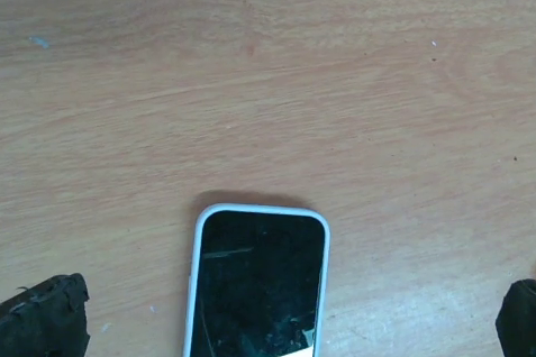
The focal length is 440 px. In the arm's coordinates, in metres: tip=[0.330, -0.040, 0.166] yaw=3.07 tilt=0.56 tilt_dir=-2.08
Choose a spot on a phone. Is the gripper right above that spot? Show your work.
Phone: at (257, 277)
Where the gripper would land: (226, 223)
Error right in the picture ≈ 0.017 m
Error up in the picture ≈ -0.030 m
Picture right, in the arm's axes = (cos(yaw), sin(yaw)) = (cos(3.07), sin(3.07)) = (-0.997, 0.072)
Picture up, in the arm's axes = (-sin(yaw), cos(yaw)) = (-0.072, -0.997)
Move = error right × picture right + error up × picture up = 0.017 × (-0.997, 0.072) + (-0.030) × (-0.072, -0.997) = (-0.015, 0.031) m
Target = tip + move = (0.330, -0.040) + (-0.015, 0.031) = (0.315, -0.009) m
Distance to move = √((-0.015)² + 0.031²) = 0.034 m
Lined up (within 0.02 m)? 0.034 ≥ 0.02, so no
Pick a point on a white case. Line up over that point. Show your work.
White case: at (245, 208)
Where the gripper would land: (226, 223)
Error right in the picture ≈ 0.009 m
Error up in the picture ≈ 0.008 m
Picture right, in the arm's axes = (cos(yaw), sin(yaw)) = (cos(3.07), sin(3.07)) = (-0.997, 0.072)
Picture up, in the arm's axes = (-sin(yaw), cos(yaw)) = (-0.072, -0.997)
Move = error right × picture right + error up × picture up = 0.009 × (-0.997, 0.072) + 0.008 × (-0.072, -0.997) = (-0.010, -0.007) m
Target = tip + move = (0.330, -0.040) + (-0.010, -0.007) = (0.320, -0.047) m
Distance to move = √((-0.010)² + (-0.007)²) = 0.012 m
Lined up before the move (within 0.02 m)? 0.012 < 0.02, so yes
